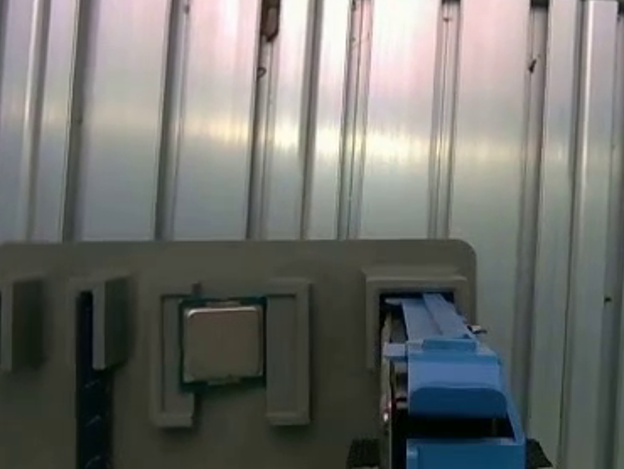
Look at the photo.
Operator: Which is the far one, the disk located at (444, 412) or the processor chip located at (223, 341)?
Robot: the processor chip
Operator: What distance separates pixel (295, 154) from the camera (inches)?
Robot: 12 inches
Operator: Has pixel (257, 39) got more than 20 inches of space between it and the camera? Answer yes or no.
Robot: no
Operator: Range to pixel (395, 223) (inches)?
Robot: 12 inches
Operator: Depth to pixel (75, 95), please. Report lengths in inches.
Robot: 12 inches
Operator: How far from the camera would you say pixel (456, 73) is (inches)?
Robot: 12 inches
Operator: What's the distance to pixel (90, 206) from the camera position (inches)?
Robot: 12 inches
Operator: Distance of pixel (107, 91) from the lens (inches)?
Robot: 12 inches
